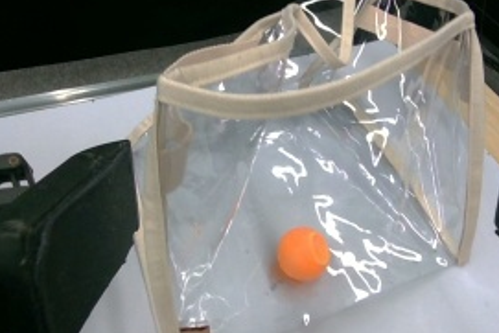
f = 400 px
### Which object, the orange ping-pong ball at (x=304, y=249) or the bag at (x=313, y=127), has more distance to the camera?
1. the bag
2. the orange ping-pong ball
1

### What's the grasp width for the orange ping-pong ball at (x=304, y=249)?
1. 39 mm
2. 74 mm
1

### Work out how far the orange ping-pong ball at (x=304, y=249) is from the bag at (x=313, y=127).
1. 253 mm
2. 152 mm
2

